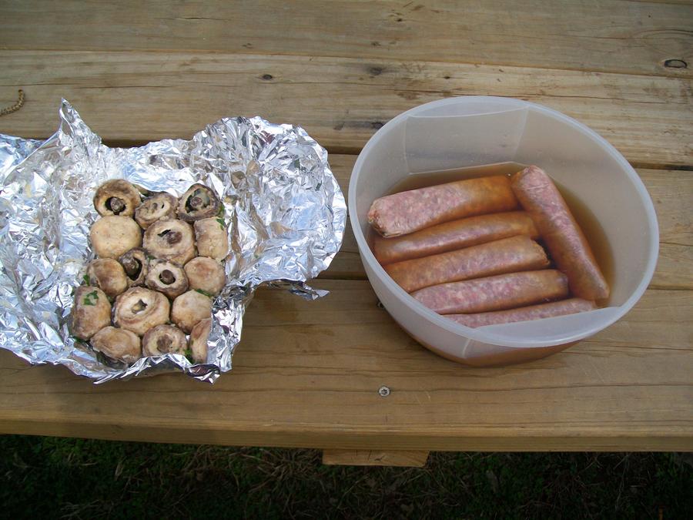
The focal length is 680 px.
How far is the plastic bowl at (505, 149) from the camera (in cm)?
59.8
